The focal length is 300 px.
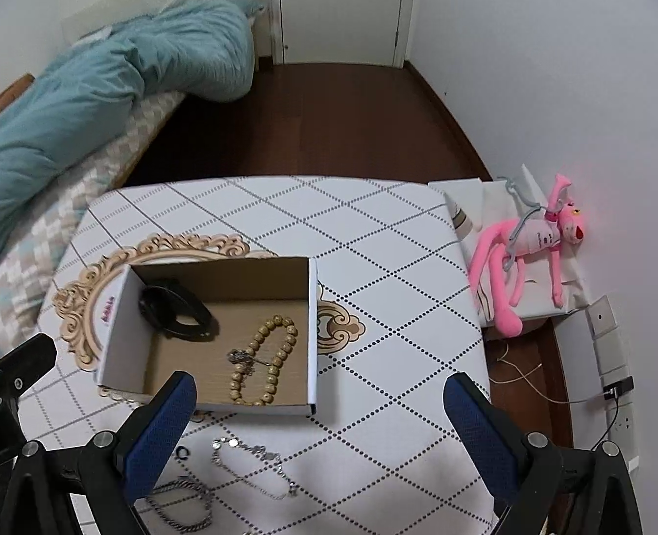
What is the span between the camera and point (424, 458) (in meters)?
0.22

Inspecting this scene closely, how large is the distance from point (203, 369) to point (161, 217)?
0.738 ft

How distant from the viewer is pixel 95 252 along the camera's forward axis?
0.33 meters

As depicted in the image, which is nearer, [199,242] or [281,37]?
[199,242]

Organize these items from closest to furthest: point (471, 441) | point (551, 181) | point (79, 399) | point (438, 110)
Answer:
point (471, 441) < point (79, 399) < point (551, 181) < point (438, 110)

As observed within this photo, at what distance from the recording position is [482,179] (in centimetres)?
107.7

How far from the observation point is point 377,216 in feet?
1.22

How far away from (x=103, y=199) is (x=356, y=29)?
2.01 metres

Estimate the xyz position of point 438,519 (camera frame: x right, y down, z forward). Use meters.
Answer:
(0.100, 0.220, 0.185)

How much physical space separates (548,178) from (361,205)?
0.68 metres

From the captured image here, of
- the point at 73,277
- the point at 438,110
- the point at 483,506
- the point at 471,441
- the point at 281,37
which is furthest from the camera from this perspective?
the point at 281,37

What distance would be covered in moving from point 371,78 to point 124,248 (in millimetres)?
1884

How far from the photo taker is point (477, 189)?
740 millimetres

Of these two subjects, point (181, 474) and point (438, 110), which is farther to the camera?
point (438, 110)

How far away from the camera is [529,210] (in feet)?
2.06

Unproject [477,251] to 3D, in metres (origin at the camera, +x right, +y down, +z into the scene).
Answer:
(0.340, -0.040, 0.633)

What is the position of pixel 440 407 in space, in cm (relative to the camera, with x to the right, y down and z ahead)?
(10.5, 12.8, 24.6)

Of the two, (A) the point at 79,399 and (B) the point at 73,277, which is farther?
(B) the point at 73,277

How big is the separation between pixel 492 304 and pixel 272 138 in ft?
3.58

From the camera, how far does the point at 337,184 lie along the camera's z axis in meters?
0.40

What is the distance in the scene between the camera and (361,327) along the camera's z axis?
0.29 meters

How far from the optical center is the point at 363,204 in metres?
0.38

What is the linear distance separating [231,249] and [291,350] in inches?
5.57
